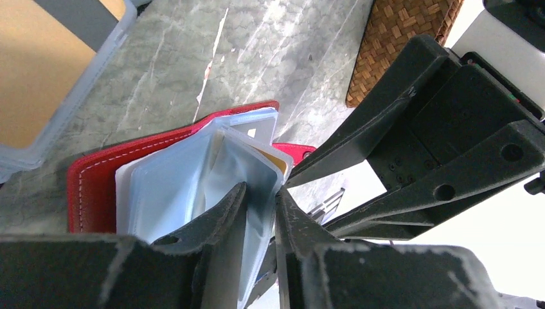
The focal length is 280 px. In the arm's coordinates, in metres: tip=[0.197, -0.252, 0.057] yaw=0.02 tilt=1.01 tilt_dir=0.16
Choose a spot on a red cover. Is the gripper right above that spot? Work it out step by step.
Red cover: pixel (93, 183)
Going straight down, the gripper lands at: (223, 169)
Gap right in the picture ≈ -0.054 m
Gap up in the picture ≈ 0.029 m, after correcting for the viewing angle (in raw pixels, the point is below the landing spot)
Picture right, in the arm's axes = (cos(yaw), sin(yaw)) = (cos(0.02), sin(0.02)) = (1.000, 0.020)
Picture up, in the arm's axes = (-sin(yaw), cos(yaw)) = (-0.020, 1.000)
Move = gap right × picture right + gap up × picture up = -0.054 × (1.000, 0.020) + 0.029 × (-0.020, 1.000) = (-0.055, 0.028) m
Goal = tip + move = (0.197, -0.252) + (-0.055, 0.028) = (0.142, -0.224) m
Distance to move = √((-0.055)² + 0.028²) = 0.062 m
Lined up (within 0.02 m)? 0.062 ≥ 0.02, so no
